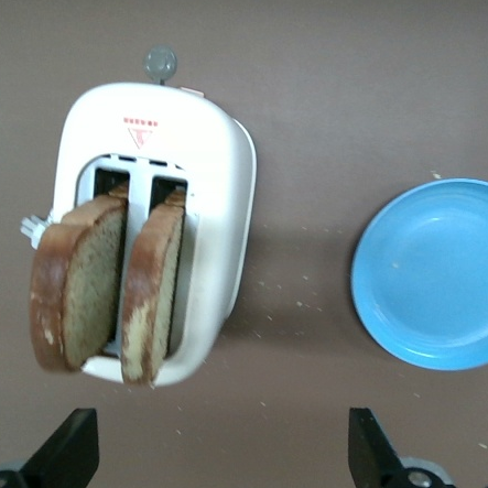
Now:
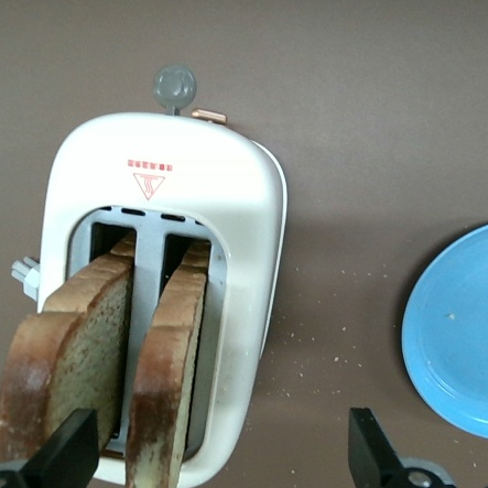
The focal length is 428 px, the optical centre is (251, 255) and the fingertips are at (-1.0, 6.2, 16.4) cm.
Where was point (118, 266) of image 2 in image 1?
[115, 201]
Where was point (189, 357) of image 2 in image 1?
[169, 255]
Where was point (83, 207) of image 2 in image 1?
[89, 155]
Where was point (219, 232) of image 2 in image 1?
[194, 175]
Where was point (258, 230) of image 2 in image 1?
[224, 173]
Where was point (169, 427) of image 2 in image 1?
[153, 297]
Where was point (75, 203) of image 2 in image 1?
[83, 151]
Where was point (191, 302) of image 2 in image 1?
[171, 220]
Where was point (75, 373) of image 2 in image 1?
[84, 272]
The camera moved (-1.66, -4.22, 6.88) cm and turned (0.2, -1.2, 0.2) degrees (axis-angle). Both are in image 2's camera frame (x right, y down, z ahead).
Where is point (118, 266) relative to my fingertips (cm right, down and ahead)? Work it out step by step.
Match in image 1: (115, 201)
Lens distortion: small
Without the rotation = (115, 201) rotated by (-0.2, 1.2, -0.2) degrees = (125, 203)
Parallax in y = 203 - 266 = -63 px
Pixels from centre = 203 - 255 = -52 px
Depth = (focal length * move down - pixels from centre * move ahead) / parallax = (428 * (-4.22) - (-52) * 6.88) / (-63) = (-1806.16 - (-357.76)) / (-63) = -1448.4 / (-63) = 23.0 cm
Right of the camera = (x - centre x) * depth / focal length = (118 - 251) * 23.0 / 428 = -7.1 cm
Down from the camera = (y - centre y) * depth / focal length = (266 - 255) * 23.0 / 428 = 0.6 cm
From the fingertips = (right, down, depth) - fingertips = (-7.1, 0.6, 23.0) - (-1.0, 6.2, 16.4) = (-6.1, -5.6, 6.6) cm
If I closed now, would that point be between the fingertips? no
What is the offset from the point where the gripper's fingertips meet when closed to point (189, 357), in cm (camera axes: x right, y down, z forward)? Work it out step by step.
Match in image 1: (169, 255)
Lens distortion: small
Without the rotation = (169, 255) rotated by (-0.2, 1.2, -0.2) degrees = (178, 257)
Parallax in y = 257 - 357 = -100 px
Pixels from centre = 257 - 255 = 2 px
Depth = (focal length * move down - pixels from centre * move ahead) / parallax = (428 * (-4.22) - 2 * 6.88) / (-100) = (-1806.16 - 13.76) / (-100) = -1819.92 / (-100) = 18.2 cm
Right of the camera = (x - centre x) * depth / focal length = (189 - 251) * 18.2 / 428 = -2.6 cm
Down from the camera = (y - centre y) * depth / focal length = (357 - 255) * 18.2 / 428 = 4.3 cm
From the fingertips = (right, down, depth) - fingertips = (-2.6, 4.3, 18.2) - (-1.0, 6.2, 16.4) = (-1.6, -1.9, 1.8) cm
If I closed now, would that point be between the fingertips? no
